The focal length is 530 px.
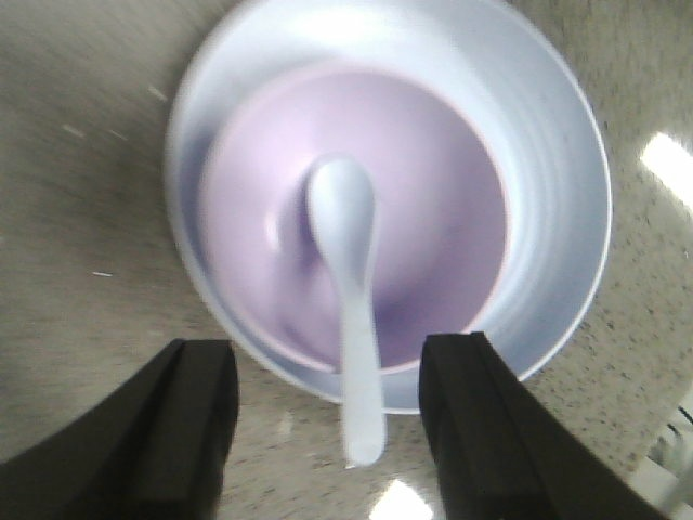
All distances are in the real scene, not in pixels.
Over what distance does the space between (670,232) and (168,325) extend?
0.952ft

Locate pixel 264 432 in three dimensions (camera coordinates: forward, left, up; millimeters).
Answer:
(274, 36, -99)

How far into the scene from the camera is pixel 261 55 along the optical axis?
28.9 centimetres

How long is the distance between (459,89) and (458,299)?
0.441 feet

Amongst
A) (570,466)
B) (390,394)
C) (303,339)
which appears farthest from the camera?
(390,394)

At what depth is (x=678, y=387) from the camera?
30.3 cm

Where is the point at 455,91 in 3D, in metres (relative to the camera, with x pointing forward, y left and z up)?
(0.312, -0.069, 0.086)

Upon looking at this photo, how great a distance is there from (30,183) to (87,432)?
9.49 inches

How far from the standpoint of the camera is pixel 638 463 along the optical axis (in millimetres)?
294

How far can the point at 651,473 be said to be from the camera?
29.3cm

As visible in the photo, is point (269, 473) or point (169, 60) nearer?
point (269, 473)

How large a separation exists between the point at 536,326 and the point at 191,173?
0.191m

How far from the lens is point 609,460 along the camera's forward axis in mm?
293

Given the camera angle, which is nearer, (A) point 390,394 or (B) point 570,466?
(B) point 570,466

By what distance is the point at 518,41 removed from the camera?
0.295 metres

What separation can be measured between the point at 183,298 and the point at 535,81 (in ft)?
0.738

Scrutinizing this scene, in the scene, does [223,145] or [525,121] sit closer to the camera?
[223,145]

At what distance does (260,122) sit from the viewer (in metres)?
0.257

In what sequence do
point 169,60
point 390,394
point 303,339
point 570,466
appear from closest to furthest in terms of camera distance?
point 570,466 → point 303,339 → point 390,394 → point 169,60

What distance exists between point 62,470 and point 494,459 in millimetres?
57

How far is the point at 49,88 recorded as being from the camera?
0.936ft

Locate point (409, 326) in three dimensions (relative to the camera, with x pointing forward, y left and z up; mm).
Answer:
(251, -35, -41)

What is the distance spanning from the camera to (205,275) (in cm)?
24.8
